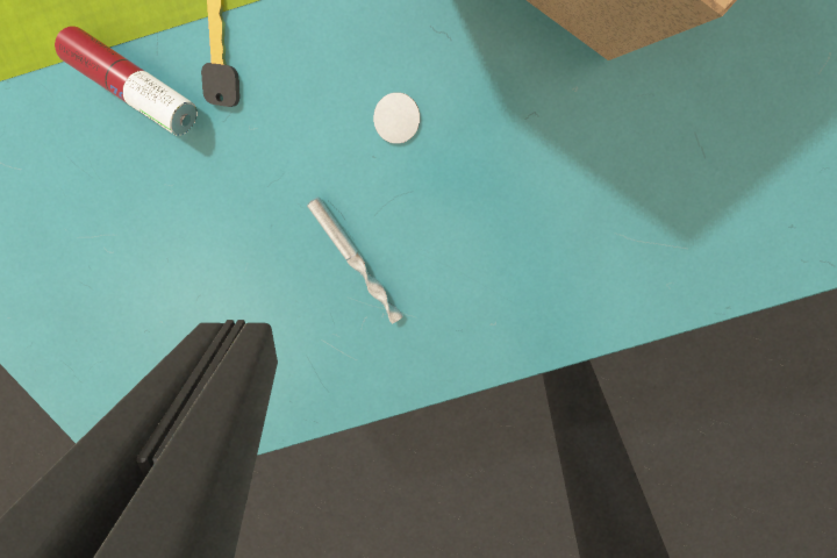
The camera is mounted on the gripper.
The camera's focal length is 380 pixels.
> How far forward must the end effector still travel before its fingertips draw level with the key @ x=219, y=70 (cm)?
13.3
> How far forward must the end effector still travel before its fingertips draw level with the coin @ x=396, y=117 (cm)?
11.3
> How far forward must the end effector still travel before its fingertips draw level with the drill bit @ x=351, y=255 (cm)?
10.7
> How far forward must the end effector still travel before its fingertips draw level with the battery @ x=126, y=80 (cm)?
12.8
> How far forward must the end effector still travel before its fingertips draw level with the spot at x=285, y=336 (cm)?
12.1
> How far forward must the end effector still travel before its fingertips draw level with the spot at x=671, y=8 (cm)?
3.1
